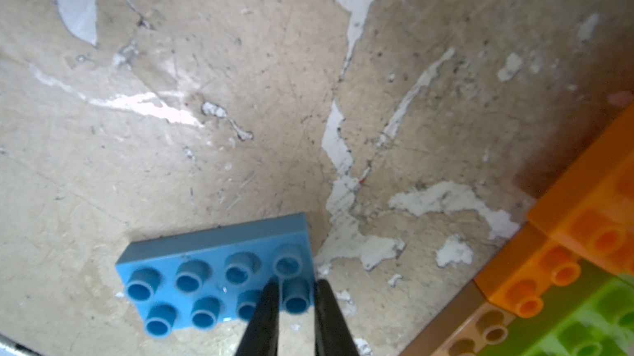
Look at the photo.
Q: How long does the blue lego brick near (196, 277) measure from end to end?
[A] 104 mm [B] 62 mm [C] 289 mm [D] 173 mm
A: B
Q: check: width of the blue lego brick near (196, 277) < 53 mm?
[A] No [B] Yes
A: B
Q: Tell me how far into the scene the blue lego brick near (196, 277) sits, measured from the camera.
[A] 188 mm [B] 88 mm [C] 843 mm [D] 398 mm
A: B
